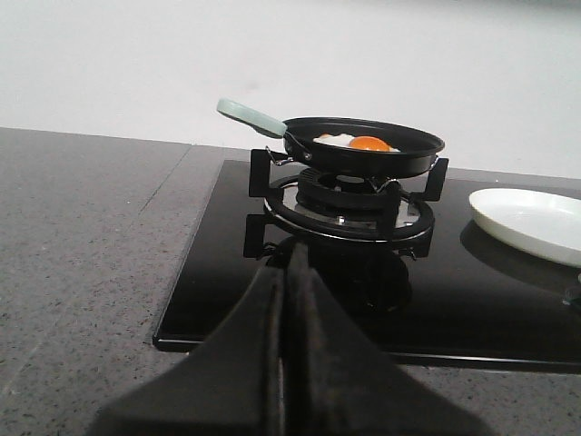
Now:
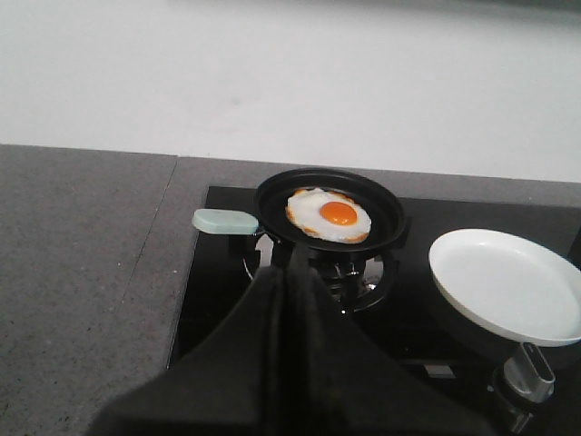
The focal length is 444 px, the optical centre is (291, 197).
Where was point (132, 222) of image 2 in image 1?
[144, 178]
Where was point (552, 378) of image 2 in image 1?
out of view
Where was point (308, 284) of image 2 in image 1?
on the gripper
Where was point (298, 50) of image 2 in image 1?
[316, 32]
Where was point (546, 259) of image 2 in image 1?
out of view
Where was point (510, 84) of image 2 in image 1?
[529, 69]
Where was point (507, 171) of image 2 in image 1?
[532, 165]
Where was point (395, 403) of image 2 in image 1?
on the gripper
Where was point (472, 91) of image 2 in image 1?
[491, 76]
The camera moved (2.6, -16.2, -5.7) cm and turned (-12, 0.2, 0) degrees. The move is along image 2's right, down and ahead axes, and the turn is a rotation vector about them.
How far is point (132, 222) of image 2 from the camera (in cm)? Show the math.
Match in image 1: (144, 178)
Lens distortion: small
With the camera's turn undone = (144, 178) rotated by (12, -0.2, 0) degrees = (138, 83)
Parallax in y = 83 - 222 = -139 px
Pixels from centre = 83 - 197 = -114 px
Depth = (focal length * move down - pixels from centre * move ahead) / parallax = (444 * (-16.2) - (-114) * (-5.7)) / (-139) = (-7192.8 - 649.8) / (-139) = -7842.6 / (-139) = 56.4 cm
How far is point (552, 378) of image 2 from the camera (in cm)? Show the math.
Match in image 1: out of view, so can't triangulate
Depth: about 37.2 cm
